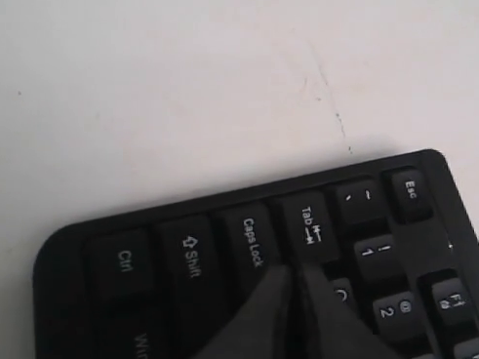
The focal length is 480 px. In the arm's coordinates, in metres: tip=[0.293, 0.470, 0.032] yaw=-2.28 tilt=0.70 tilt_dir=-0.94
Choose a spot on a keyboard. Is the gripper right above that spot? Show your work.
Keyboard: pixel (136, 288)
Spot straight below the gripper: (263, 331)
Error right in the image ≈ -0.040 m
Error up in the image ≈ 0.011 m
Image right, in the arm's axes = (cos(yaw), sin(yaw)) = (cos(-2.28), sin(-2.28)) = (-0.651, -0.759)
Image up, in the arm's axes = (-sin(yaw), cos(yaw)) = (0.759, -0.651)
Move = error right × image right + error up × image up = -0.040 × (-0.651, -0.759) + 0.011 × (0.759, -0.651) = (0.034, 0.023) m
Goal = tip + move = (0.293, 0.470) + (0.034, 0.023) = (0.327, 0.493) m
Length of the move = √(0.034² + 0.023²) = 0.041 m
Lined up (within 0.02 m)? 0.041 ≥ 0.02, so no
